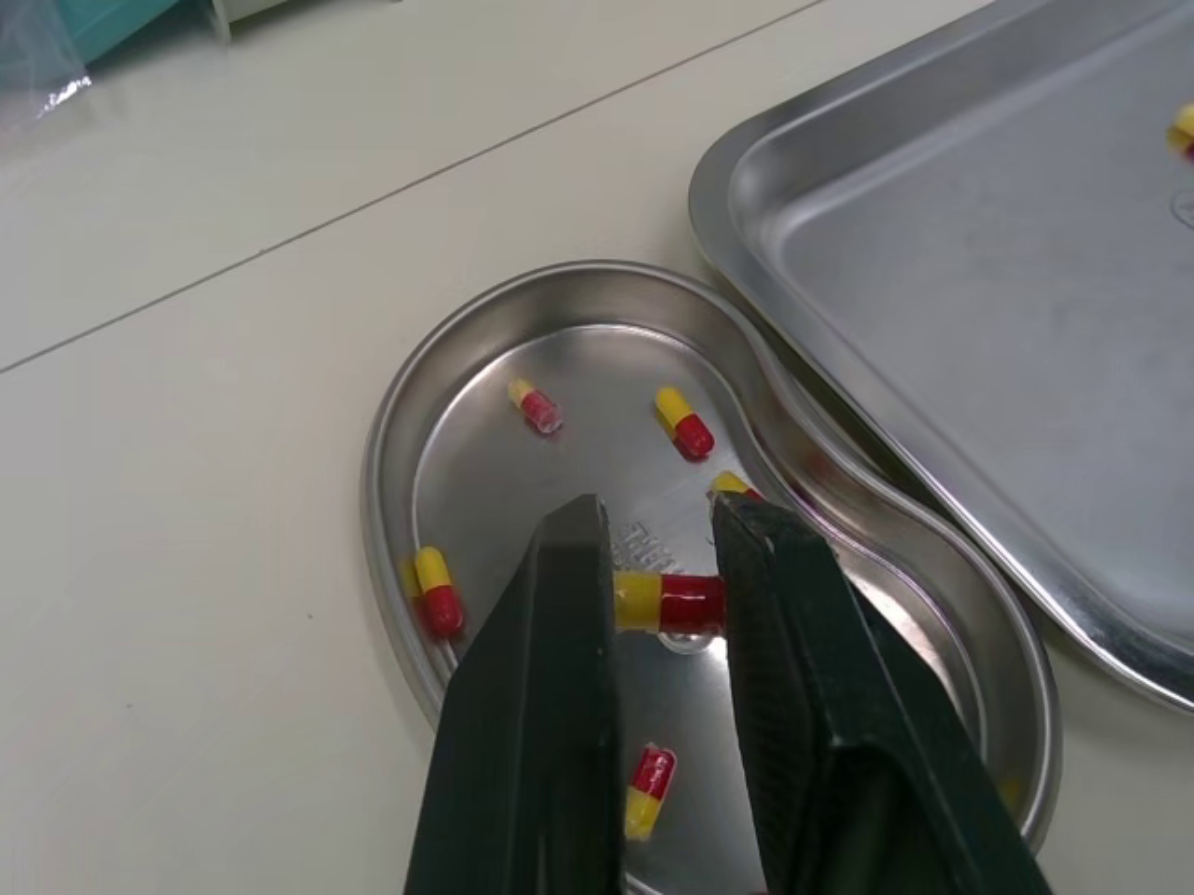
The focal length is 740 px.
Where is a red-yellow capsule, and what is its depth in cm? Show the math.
Pixel: (441, 601)
Opposite edges: (426, 546), (449, 637)
Apparent size = √((449 − 426)² + (637 − 546)²) = 94 px
Actual size ≈ 2.4 cm
Depth = focal length × actual size ÷ apparent size = 740 × 2.4 ÷ 94 = 18.9 cm
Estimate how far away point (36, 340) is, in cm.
25.2
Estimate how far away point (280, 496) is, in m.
0.207
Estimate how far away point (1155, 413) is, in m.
0.199
